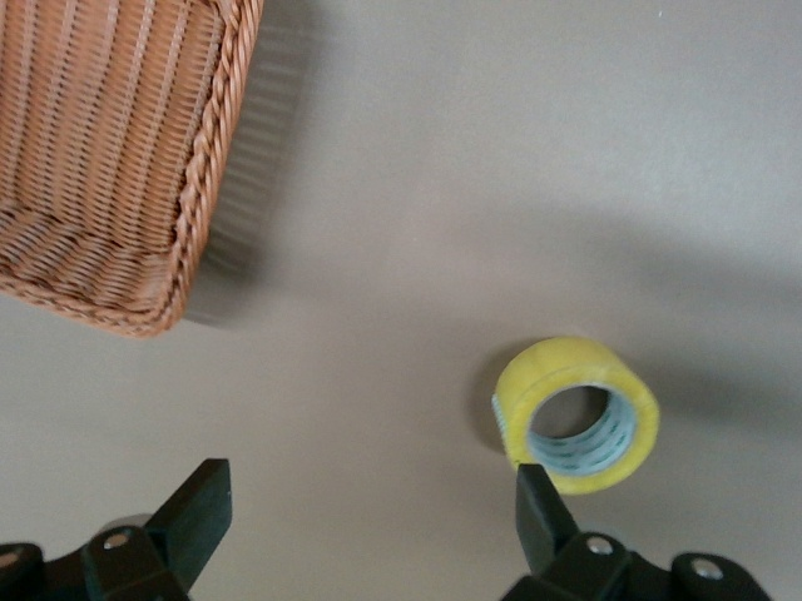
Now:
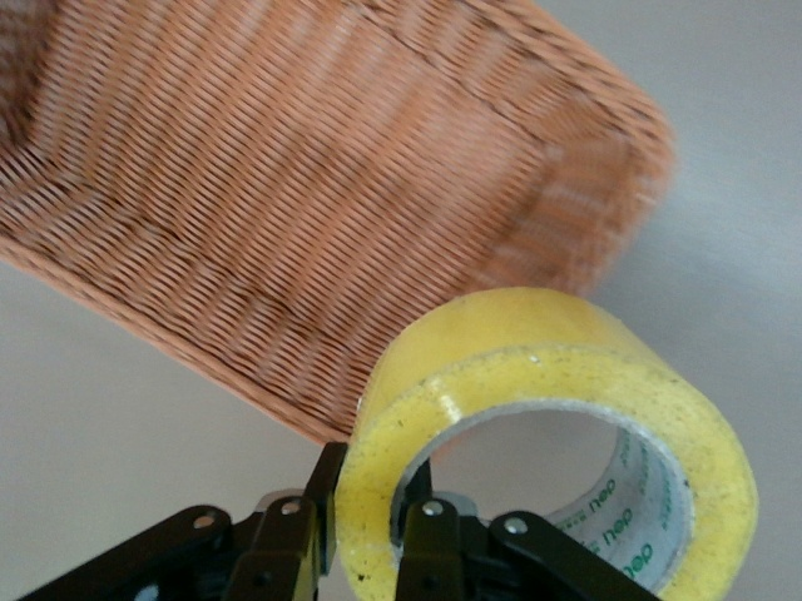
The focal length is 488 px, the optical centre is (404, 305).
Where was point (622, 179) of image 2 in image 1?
out of view
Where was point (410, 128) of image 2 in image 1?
[93, 17]
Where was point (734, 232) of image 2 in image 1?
[420, 51]
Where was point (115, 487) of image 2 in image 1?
out of view
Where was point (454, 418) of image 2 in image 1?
moved
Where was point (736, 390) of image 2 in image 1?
[489, 210]
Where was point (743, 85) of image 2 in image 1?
out of view
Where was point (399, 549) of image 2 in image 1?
moved
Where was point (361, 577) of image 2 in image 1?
moved
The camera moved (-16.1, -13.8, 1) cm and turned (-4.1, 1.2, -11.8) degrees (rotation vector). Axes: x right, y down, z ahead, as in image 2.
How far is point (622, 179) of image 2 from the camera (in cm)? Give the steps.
In image 1: out of view, so can't triangulate
Depth by eye ≈ 22.8 cm
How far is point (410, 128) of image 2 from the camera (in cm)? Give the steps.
In image 1: (93, 17)
Lens distortion: small
With the camera's turn undone = (93, 17) rotated by (4.1, -1.2, 11.8) degrees = (136, -100)
Disparity in x = 136 − 410 = -274 px
Pixels from centre = 136 − 404 = -268 px
Depth = (focal length × move right − pixels from centre × move ahead) / disparity = (488 × (-16.1) − (-268) × 1) / (-274) = (-7856.8 − (-268)) / (-274) = -7588.8 / (-274) = 27.7 cm
